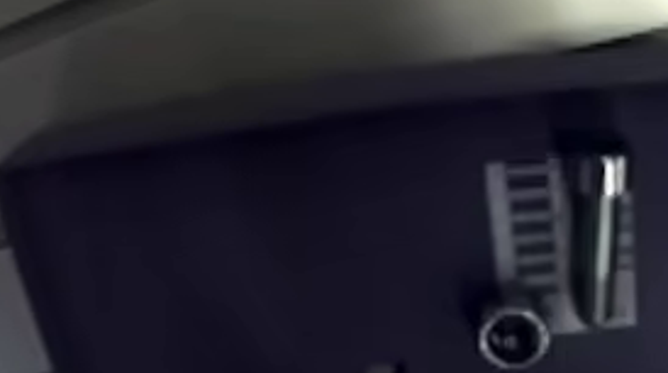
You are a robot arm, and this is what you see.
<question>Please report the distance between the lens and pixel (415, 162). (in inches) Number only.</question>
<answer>9</answer>
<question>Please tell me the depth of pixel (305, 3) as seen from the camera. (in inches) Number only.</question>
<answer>9</answer>
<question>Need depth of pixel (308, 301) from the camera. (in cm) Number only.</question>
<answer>25</answer>
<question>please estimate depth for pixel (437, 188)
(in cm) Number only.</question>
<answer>23</answer>
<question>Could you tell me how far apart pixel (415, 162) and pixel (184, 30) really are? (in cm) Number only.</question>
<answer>7</answer>
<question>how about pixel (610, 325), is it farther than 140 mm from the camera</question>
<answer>Yep.</answer>
